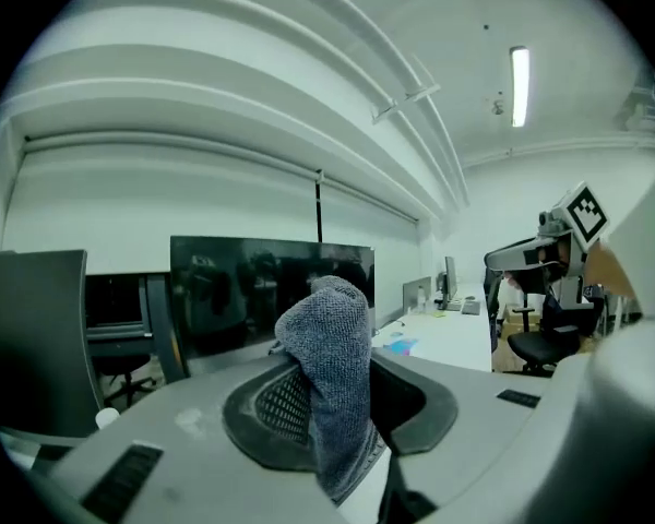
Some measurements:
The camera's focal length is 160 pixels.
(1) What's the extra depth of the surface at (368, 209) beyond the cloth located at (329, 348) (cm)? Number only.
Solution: 129.3
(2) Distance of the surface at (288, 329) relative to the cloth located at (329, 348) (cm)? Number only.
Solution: 2.3
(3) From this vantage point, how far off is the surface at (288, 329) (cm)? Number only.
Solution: 8.0
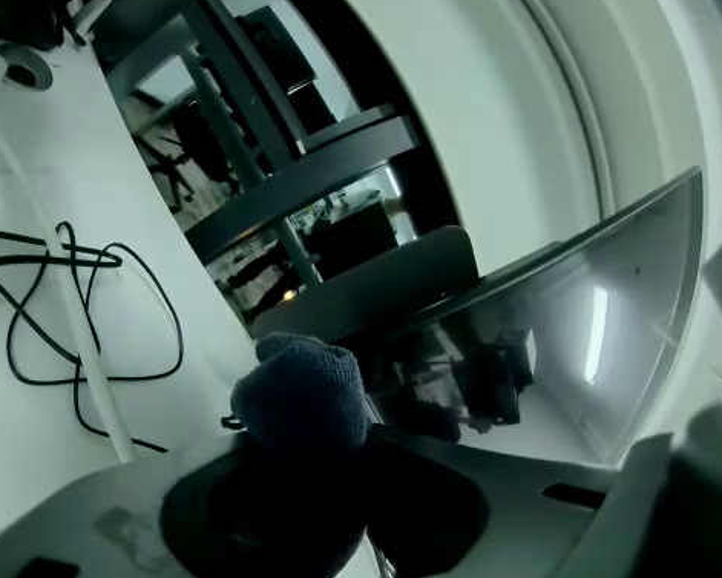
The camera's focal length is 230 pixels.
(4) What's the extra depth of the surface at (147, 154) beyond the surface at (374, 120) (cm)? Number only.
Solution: 53.7
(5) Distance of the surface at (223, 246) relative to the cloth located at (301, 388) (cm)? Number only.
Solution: 49.2
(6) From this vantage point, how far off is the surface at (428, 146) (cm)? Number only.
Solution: 47.0
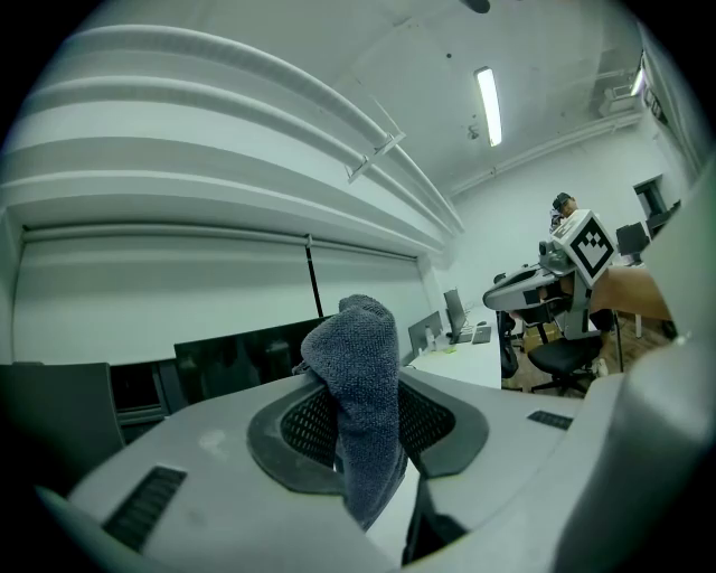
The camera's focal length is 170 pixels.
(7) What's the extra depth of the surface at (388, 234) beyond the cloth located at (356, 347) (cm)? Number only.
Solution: 145.4
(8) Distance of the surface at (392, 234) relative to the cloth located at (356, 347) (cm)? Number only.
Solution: 162.6
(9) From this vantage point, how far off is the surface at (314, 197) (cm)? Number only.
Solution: 99.1
